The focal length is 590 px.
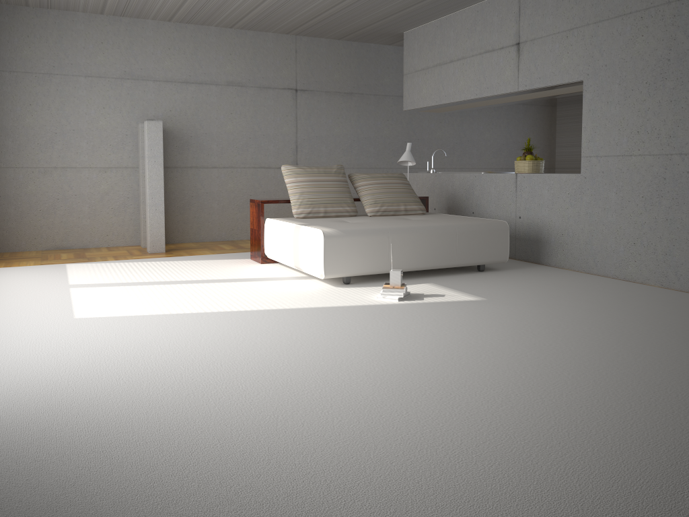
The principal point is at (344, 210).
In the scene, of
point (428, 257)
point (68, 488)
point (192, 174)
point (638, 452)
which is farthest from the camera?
point (192, 174)

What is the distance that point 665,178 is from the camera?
527 cm

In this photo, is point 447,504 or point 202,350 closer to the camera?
point 447,504

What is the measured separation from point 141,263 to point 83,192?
1979mm

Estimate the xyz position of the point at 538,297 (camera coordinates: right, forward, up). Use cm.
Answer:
(161, 492, -71)

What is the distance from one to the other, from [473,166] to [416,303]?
21.8 ft

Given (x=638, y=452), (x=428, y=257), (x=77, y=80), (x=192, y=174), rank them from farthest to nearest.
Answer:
(x=192, y=174) → (x=77, y=80) → (x=428, y=257) → (x=638, y=452)

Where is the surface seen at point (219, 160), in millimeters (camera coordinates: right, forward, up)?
(-1850, 8816, 746)

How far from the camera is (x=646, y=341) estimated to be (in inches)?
143

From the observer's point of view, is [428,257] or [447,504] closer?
[447,504]

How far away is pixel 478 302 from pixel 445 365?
161 centimetres

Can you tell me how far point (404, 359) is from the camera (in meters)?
3.29

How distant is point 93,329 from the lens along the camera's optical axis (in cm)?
392

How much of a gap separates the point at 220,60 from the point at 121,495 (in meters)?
7.58

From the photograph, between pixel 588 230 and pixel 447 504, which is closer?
pixel 447 504

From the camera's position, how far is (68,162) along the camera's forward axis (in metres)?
7.93

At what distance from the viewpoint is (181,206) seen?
8612mm

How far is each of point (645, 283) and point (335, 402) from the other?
13.0 ft

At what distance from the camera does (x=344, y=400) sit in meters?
2.71

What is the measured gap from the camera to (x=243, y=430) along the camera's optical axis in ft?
7.85

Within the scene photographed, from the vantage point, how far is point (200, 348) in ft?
11.5

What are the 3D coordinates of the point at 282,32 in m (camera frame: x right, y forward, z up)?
(-0.95, 9.05, 2.71)

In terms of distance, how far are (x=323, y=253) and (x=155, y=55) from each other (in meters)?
4.70
